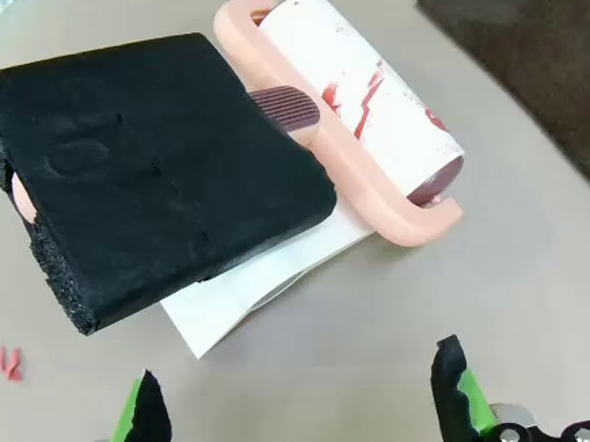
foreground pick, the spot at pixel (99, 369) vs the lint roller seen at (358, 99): lint roller seen at (358, 99)
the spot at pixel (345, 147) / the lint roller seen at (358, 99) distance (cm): 2.3
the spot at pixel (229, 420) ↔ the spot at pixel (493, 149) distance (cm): 19.4
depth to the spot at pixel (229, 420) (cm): 23.5
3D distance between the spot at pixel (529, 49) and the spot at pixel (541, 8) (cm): 3.1
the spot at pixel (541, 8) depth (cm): 24.3
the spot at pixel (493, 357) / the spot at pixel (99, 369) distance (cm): 20.6
